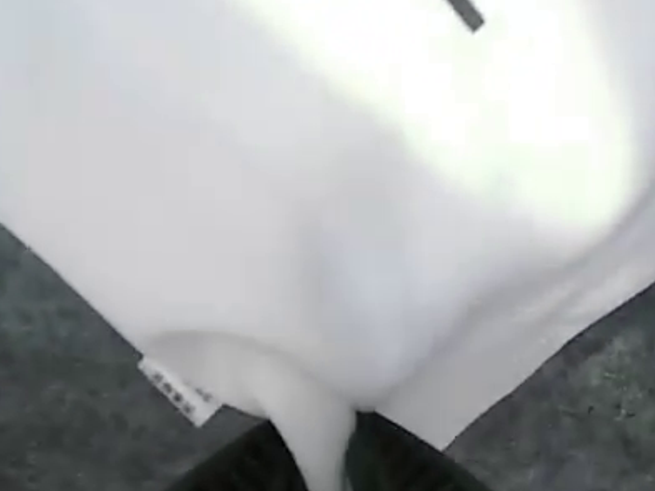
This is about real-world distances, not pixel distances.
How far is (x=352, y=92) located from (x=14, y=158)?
60 millimetres

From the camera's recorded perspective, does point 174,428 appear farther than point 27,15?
Yes

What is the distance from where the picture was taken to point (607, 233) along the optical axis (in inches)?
5.07

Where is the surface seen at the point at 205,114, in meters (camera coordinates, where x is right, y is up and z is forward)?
(-0.020, 0.022, 0.131)

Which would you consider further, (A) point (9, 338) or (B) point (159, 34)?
(A) point (9, 338)

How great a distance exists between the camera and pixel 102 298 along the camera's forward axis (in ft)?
0.478

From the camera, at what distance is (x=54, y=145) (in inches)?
5.32

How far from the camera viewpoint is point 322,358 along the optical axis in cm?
13.7

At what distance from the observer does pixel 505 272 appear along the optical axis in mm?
132

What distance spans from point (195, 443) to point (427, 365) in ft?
0.185

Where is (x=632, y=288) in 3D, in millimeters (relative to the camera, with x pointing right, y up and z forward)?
(59, -8, 142)

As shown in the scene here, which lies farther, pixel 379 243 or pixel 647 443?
pixel 647 443

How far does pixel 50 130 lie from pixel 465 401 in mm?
92

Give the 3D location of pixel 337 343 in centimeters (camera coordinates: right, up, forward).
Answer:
(0.2, -1.8, 13.8)

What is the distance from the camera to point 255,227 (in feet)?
0.444

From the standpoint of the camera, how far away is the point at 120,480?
6.63 inches

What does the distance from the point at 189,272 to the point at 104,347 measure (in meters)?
0.031

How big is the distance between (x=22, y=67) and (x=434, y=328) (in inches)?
3.26

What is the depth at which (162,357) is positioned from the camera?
5.92 inches

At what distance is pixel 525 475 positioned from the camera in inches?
6.38

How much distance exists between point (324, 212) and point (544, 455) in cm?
7.6
